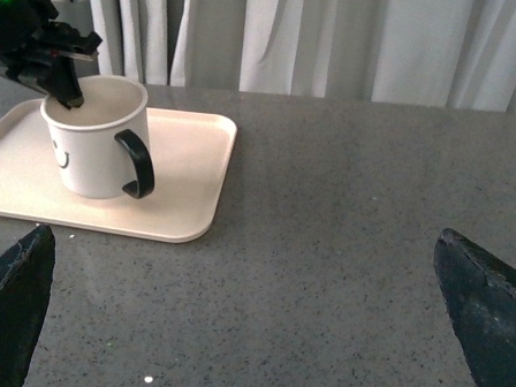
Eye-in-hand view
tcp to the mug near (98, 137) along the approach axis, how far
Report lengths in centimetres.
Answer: Roughly 26.0 cm
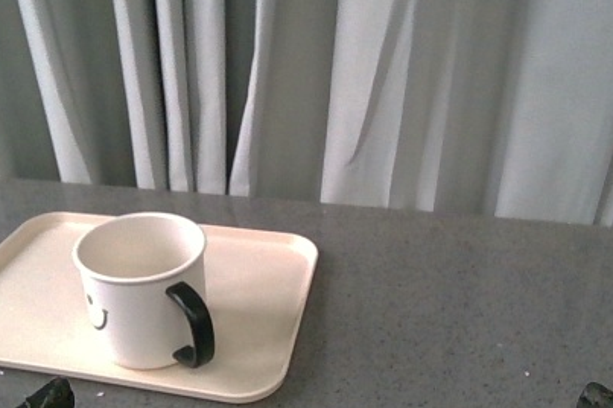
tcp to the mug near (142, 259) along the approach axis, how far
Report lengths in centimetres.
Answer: Roughly 34.7 cm
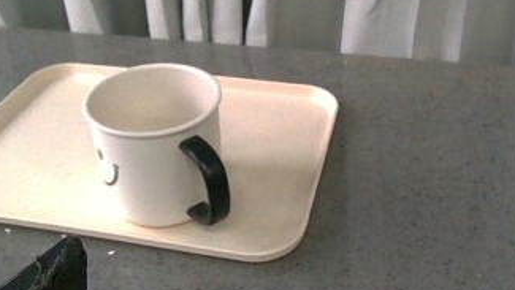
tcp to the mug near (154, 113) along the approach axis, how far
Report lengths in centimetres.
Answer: Roughly 34.7 cm
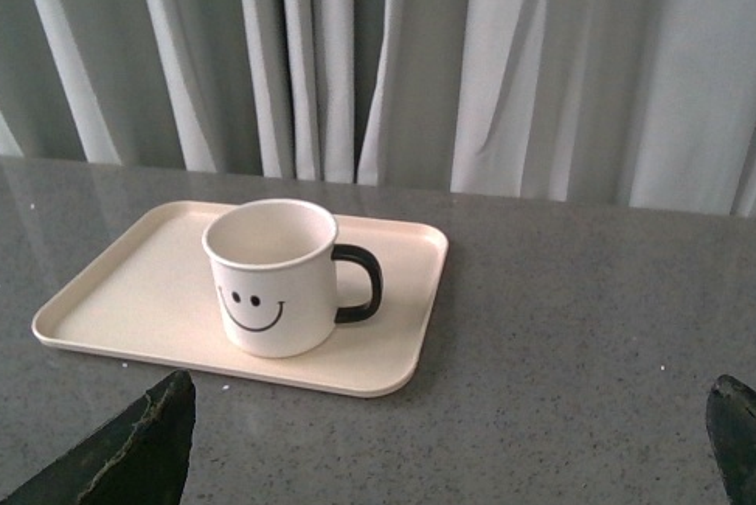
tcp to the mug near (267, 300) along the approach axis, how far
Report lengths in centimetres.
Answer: Roughly 26.3 cm
